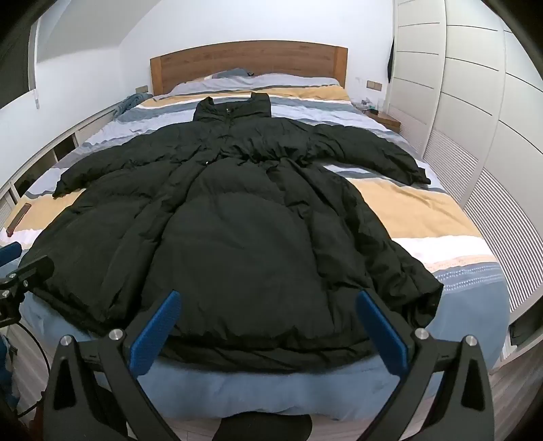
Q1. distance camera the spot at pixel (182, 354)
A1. About 15.4 centimetres

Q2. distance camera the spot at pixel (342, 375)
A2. About 15.5 centimetres

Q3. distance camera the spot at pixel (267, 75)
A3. About 134.3 centimetres

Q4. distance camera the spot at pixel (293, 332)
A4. About 14.4 centimetres

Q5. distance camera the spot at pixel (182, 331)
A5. About 14.1 centimetres

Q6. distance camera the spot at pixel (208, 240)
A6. About 19.3 centimetres

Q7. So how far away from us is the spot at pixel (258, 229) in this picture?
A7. About 20.9 centimetres

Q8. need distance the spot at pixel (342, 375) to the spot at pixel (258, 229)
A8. About 17.1 centimetres

